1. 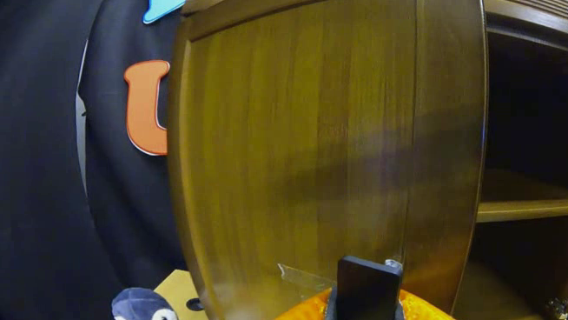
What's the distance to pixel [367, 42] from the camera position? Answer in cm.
12.5 centimetres
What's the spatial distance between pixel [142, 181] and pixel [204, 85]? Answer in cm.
61.7 centimetres
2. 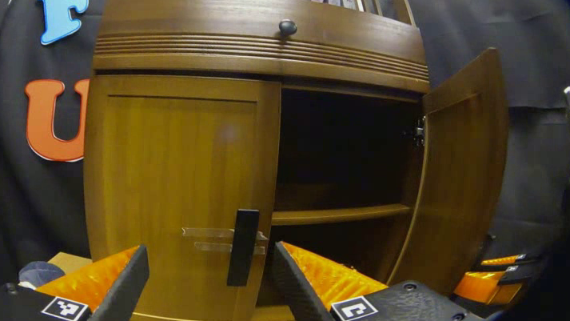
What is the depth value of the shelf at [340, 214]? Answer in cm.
37.5 centimetres
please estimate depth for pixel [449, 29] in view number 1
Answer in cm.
9.8 centimetres
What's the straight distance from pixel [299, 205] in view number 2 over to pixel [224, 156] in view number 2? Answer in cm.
18.6 centimetres
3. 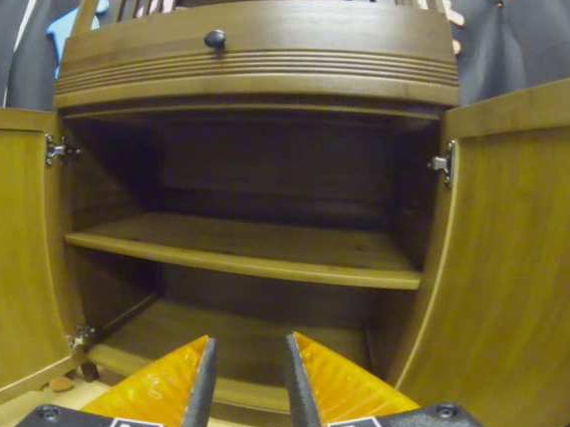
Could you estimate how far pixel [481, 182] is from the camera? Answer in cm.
27.0 centimetres
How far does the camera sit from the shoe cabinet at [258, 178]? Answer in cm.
70.7 centimetres
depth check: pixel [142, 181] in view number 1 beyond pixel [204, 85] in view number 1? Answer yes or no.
yes
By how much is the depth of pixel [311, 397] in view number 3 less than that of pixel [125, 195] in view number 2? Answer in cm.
18.4 centimetres
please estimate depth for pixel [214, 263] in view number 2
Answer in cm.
32.7 centimetres
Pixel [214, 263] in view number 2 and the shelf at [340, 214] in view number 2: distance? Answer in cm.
20.0 centimetres
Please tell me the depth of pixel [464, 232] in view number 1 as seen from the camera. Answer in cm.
10.7 centimetres
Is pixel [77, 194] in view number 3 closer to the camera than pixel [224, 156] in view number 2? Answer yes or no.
no
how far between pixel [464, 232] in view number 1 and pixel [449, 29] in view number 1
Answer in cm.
11.2 centimetres
